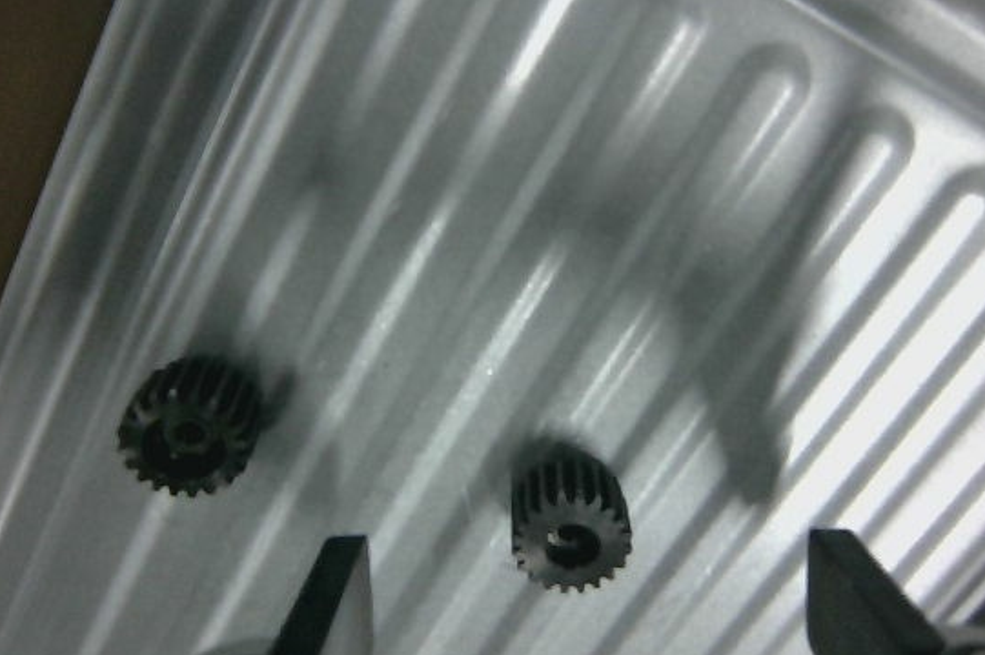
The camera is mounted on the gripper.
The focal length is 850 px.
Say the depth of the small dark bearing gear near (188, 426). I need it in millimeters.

146 mm.

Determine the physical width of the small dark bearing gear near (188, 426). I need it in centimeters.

2.2 cm.

